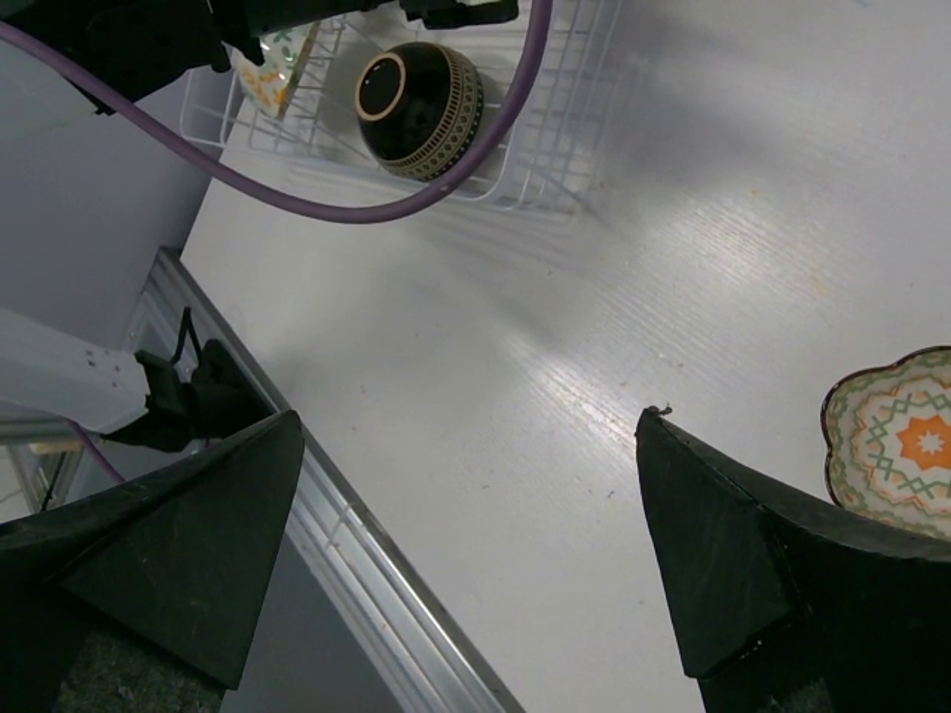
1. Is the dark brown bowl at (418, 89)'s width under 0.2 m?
Yep.
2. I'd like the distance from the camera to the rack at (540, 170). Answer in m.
0.465
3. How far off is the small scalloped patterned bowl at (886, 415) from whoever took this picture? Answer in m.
0.318
